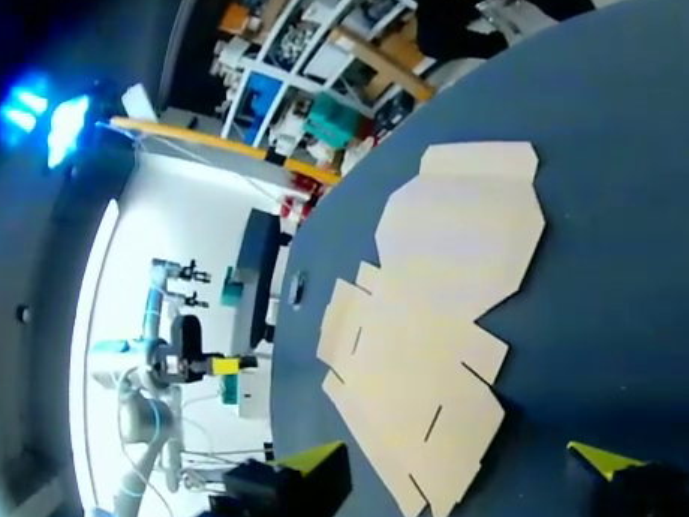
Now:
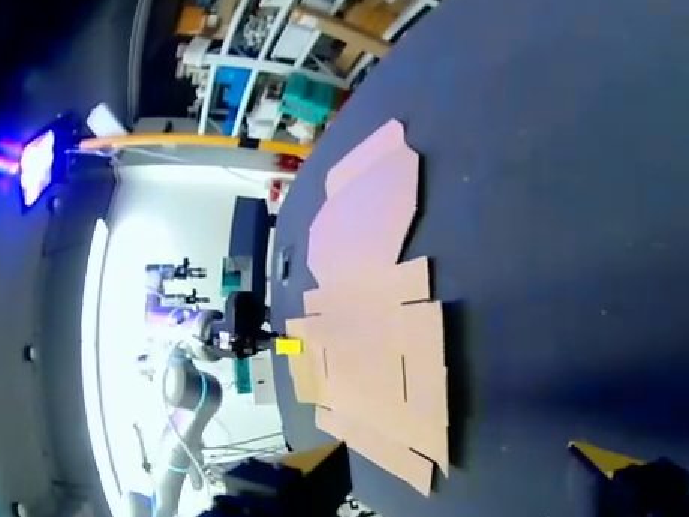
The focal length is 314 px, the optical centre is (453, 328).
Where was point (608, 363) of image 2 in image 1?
[622, 427]
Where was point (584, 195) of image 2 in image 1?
[617, 283]
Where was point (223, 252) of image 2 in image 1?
[230, 261]
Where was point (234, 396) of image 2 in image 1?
[219, 405]
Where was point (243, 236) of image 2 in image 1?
[253, 248]
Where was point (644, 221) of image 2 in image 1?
[664, 312]
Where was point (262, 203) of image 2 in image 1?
[276, 219]
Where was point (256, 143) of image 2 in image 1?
[277, 157]
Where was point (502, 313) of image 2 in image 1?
[531, 377]
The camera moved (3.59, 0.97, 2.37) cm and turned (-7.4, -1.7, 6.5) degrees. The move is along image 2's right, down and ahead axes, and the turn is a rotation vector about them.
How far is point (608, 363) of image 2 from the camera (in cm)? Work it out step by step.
In image 1: (622, 427)
Lens distortion: too large to triangulate
Depth ≈ 15.6 cm
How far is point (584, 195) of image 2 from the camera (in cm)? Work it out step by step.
In image 1: (617, 283)
Lens distortion: too large to triangulate
Depth ≈ 16.2 cm
